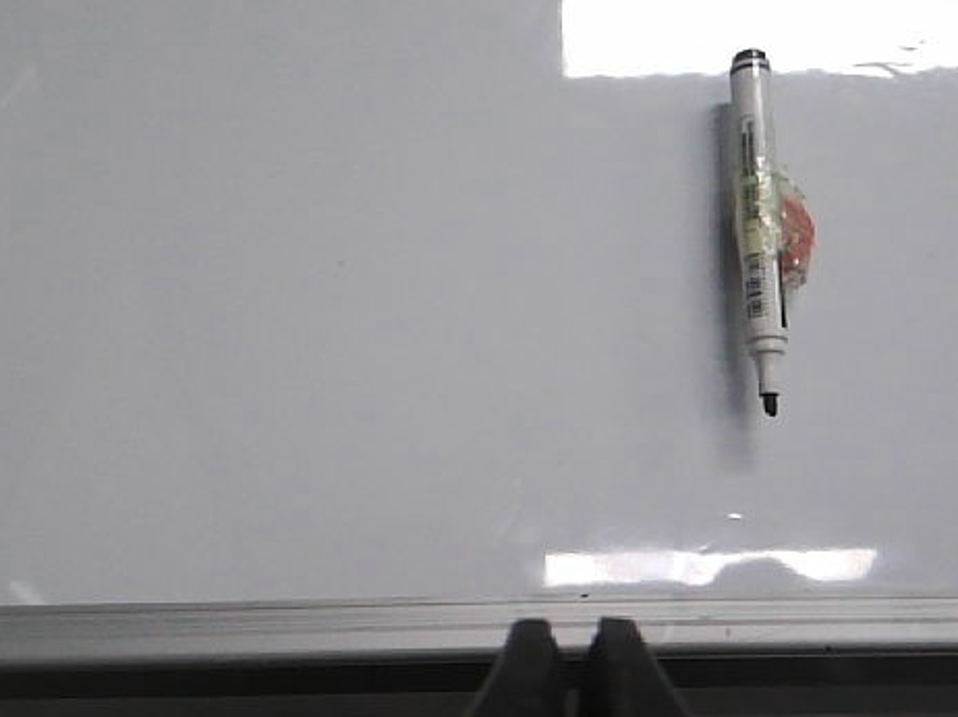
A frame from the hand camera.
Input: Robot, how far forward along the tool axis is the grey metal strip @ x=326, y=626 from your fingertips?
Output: 0.190 m
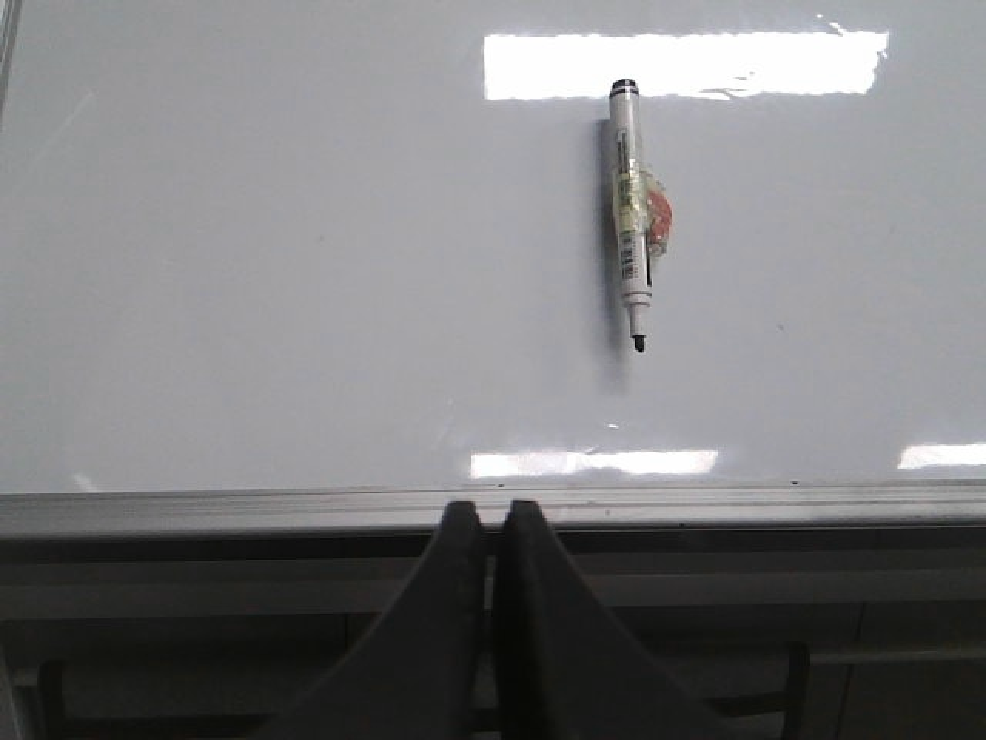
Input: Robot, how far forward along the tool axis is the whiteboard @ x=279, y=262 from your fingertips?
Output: 0.255 m
